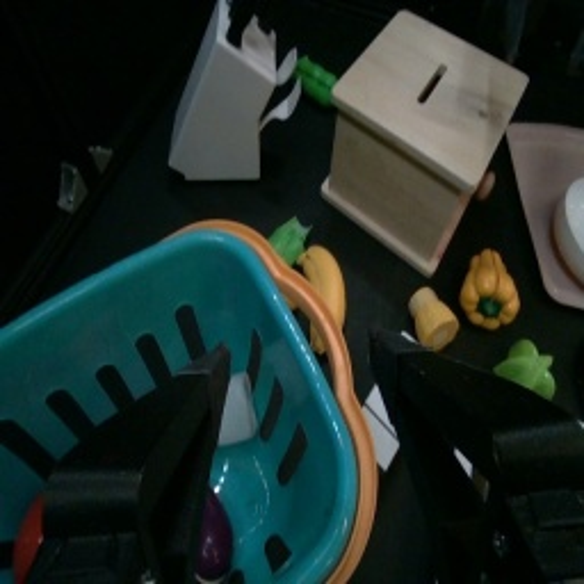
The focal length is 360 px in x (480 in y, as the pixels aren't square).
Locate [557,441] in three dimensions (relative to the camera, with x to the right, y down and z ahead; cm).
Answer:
(5.4, 2.3, 7.2)

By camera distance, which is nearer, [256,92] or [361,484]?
[361,484]

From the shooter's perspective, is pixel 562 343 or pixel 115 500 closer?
pixel 115 500

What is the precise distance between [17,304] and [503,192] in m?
0.555

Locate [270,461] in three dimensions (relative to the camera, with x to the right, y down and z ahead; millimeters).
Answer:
(-19, 103, 293)

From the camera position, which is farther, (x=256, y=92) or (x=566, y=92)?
(x=566, y=92)

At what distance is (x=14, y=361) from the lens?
208 millimetres

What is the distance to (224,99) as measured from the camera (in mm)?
355

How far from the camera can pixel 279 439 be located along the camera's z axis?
0.916ft

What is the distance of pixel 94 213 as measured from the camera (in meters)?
0.409

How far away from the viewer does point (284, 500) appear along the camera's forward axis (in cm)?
27.8

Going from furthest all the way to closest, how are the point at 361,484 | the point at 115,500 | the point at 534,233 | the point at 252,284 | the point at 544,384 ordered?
the point at 534,233 → the point at 544,384 → the point at 252,284 → the point at 361,484 → the point at 115,500

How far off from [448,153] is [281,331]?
19.7 centimetres

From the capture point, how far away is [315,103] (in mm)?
489

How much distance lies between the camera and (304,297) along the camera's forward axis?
24.3 centimetres

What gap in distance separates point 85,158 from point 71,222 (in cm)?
5.6

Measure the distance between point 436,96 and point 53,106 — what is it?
14.82 inches

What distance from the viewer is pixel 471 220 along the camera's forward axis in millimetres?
423

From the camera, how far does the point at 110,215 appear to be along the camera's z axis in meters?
0.408

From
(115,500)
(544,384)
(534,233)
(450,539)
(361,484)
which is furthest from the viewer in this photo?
(534,233)

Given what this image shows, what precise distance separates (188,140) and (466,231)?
12.81 inches

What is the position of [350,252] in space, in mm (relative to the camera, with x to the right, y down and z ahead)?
(62, -35, 395)

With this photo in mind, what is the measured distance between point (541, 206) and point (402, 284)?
0.669ft
